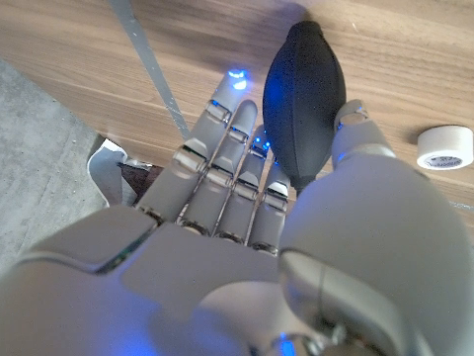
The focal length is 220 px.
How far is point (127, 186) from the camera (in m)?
0.61
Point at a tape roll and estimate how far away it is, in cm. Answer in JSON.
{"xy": [445, 142], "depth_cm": 19.5}
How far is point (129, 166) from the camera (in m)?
0.63
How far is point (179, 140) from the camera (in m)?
0.40
